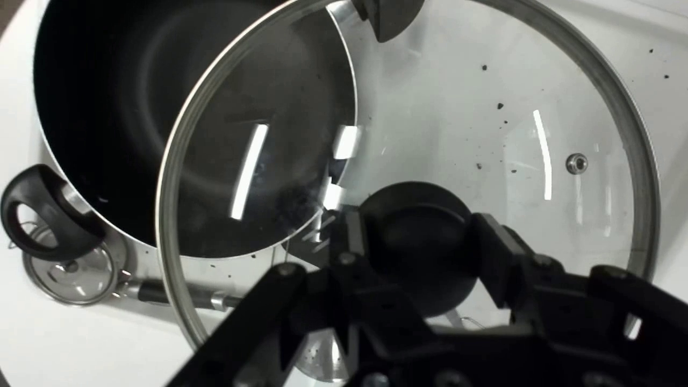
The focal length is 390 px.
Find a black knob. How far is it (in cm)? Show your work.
Location: (419, 215)
Edge pixels: (411, 181), (429, 316)
Apparent size = √((429 − 411)² + (316 − 181)²) = 136 px
Actual size ≈ 5.6 cm
Depth = focal length × actual size ÷ apparent size = 390 × 5.6 ÷ 136 = 16.1 cm
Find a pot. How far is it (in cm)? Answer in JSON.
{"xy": [108, 108], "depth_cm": 38.1}
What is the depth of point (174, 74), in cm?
40.4
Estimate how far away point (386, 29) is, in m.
0.277
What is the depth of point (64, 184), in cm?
34.6
